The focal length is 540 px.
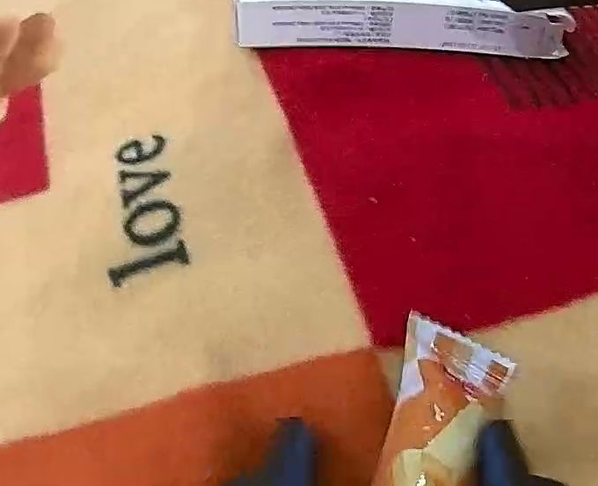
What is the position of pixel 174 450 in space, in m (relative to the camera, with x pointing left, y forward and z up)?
(0.032, 0.124, -0.049)

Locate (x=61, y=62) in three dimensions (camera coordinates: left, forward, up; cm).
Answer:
(10.1, 20.3, 7.6)

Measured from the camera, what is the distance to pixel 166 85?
0.19m

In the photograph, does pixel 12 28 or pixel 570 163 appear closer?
pixel 570 163

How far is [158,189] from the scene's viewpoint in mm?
165

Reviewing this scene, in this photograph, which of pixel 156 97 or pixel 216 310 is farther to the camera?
pixel 156 97

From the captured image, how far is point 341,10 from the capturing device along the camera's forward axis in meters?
0.17

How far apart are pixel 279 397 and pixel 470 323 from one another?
53mm

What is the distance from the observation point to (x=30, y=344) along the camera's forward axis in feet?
0.47

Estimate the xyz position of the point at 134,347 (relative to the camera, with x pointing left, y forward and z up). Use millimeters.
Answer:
(45, 139, -27)

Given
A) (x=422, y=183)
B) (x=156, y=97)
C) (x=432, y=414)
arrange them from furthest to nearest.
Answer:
1. (x=156, y=97)
2. (x=422, y=183)
3. (x=432, y=414)

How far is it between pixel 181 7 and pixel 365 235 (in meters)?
0.14

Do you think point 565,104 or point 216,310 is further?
point 565,104

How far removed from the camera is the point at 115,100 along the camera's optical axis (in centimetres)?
18.7

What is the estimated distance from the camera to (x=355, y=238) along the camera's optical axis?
0.495ft

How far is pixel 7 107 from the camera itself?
7.62 inches

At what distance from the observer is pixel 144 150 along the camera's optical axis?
0.570 feet

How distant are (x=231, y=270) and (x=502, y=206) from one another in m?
0.08

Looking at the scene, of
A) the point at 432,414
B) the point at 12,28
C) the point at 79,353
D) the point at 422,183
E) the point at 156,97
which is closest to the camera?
the point at 432,414

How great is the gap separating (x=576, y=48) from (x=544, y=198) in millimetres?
86

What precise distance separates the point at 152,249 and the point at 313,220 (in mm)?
47

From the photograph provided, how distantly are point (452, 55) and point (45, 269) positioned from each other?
158mm

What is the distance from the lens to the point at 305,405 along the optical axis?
0.13 m
